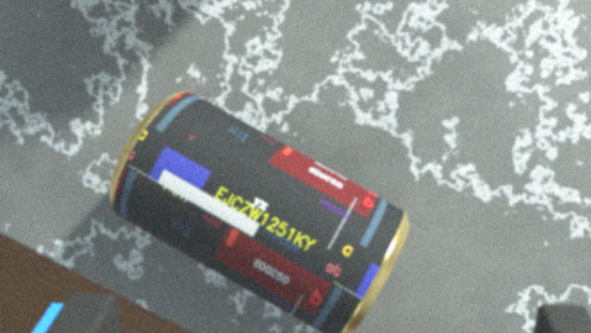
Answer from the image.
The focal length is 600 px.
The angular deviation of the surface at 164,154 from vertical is 71 degrees.
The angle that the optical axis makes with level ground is 78 degrees.
